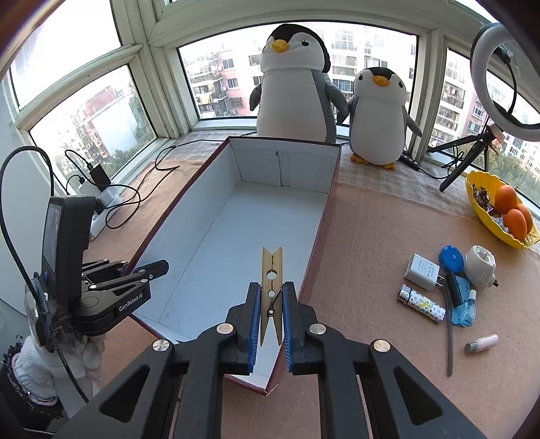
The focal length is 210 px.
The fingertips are 0.132 m off the table.
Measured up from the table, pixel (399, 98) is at 0.161 m.
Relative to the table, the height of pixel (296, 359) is 0.179 m.
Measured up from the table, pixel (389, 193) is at 0.000 m.
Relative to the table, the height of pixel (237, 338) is 0.175 m.
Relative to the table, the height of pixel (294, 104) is 0.121 m.
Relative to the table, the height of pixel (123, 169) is 0.027 m.
